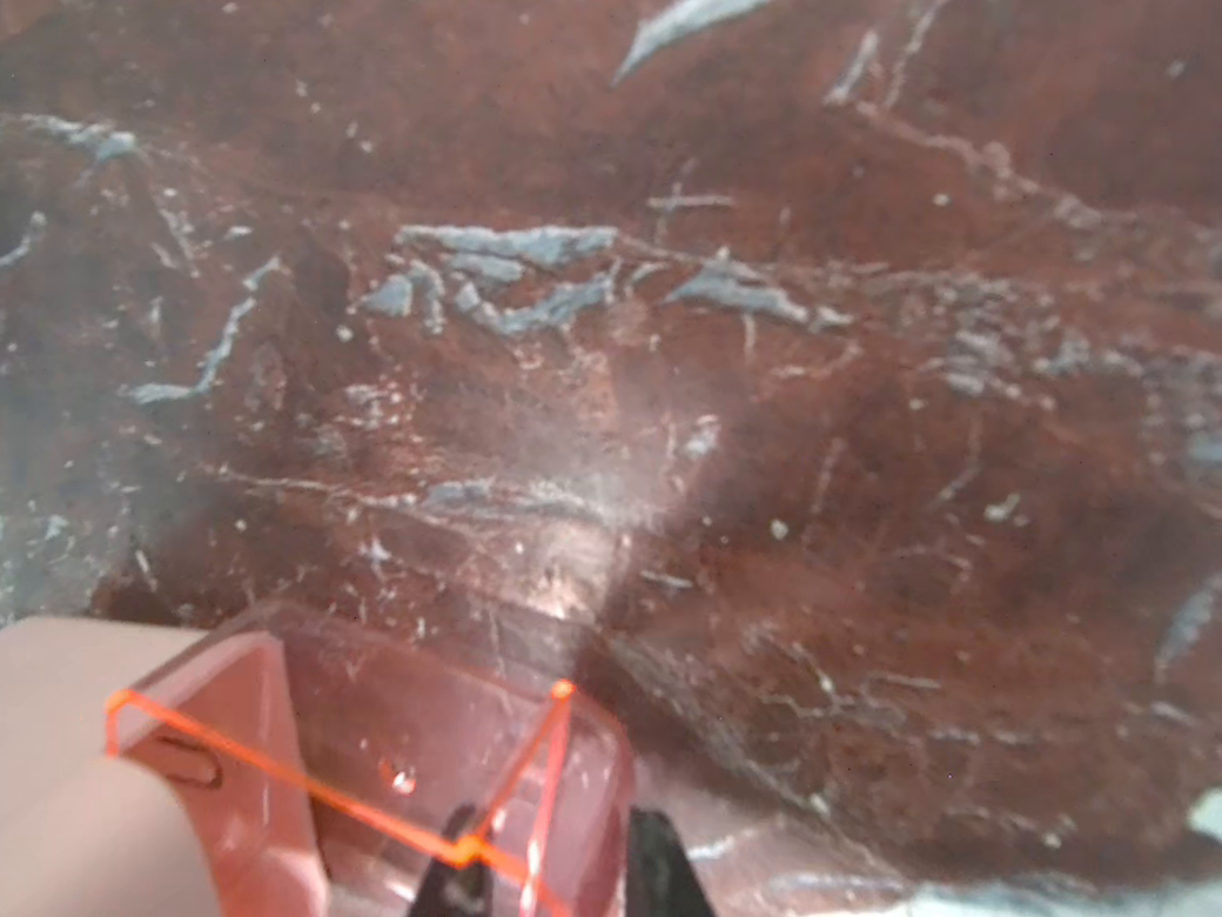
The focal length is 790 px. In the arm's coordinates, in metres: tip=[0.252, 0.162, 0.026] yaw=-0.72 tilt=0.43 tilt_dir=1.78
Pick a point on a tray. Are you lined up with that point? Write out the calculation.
Tray: pixel (421, 742)
Where the gripper would land: (593, 775)
Error right in the picture: about -0.026 m
Error up in the picture: about 0.000 m
Picture right, in the arm's axes = (cos(yaw), sin(yaw)) = (cos(-0.72), sin(-0.72)) = (0.752, -0.659)
Picture up, in the arm's axes = (-sin(yaw), cos(yaw)) = (0.659, 0.752)
Move = error right * picture right + error up * picture up = -0.026 * (0.752, -0.659) + 0.000 * (0.659, 0.752) = (-0.020, 0.017) m
Goal = tip + move = (0.252, 0.162) + (-0.020, 0.017) = (0.232, 0.179) m
Distance to move = sqrt((-0.020)^2 + 0.017^2) = 0.026 m
Lined up (within 0.02 m)? 0.026 >= 0.02, so no
